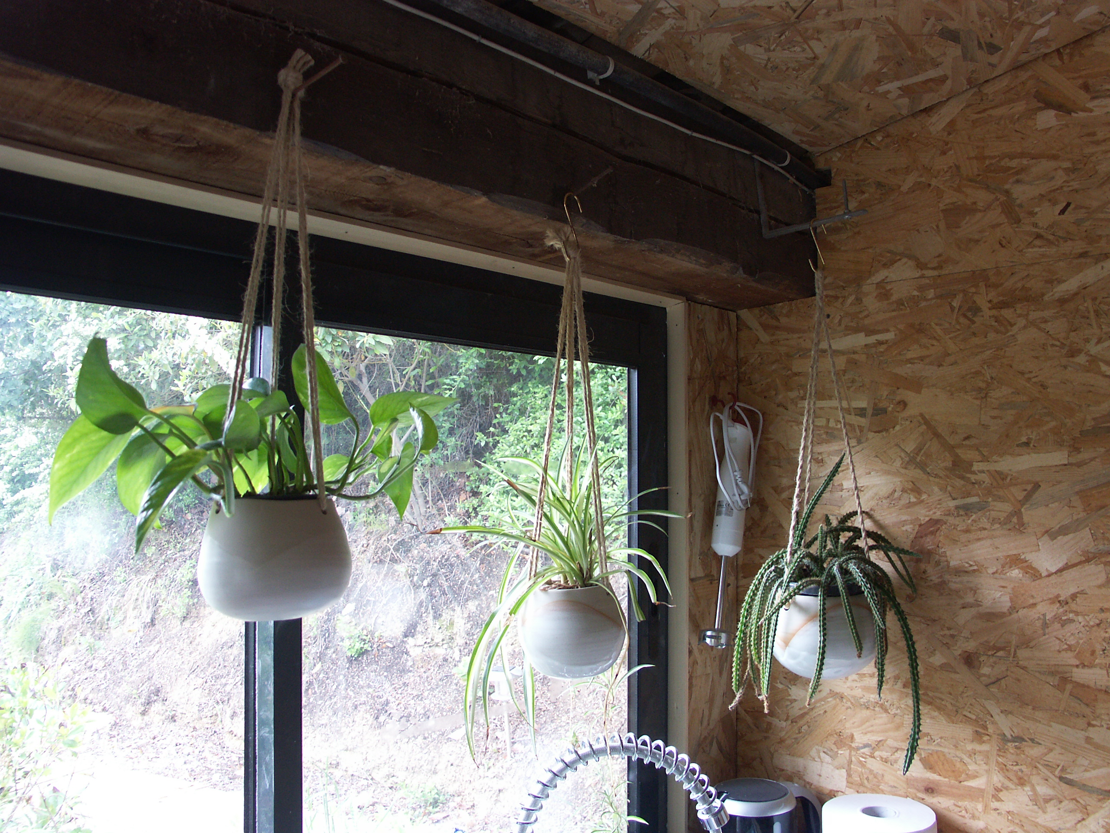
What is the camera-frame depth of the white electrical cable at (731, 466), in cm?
150.0
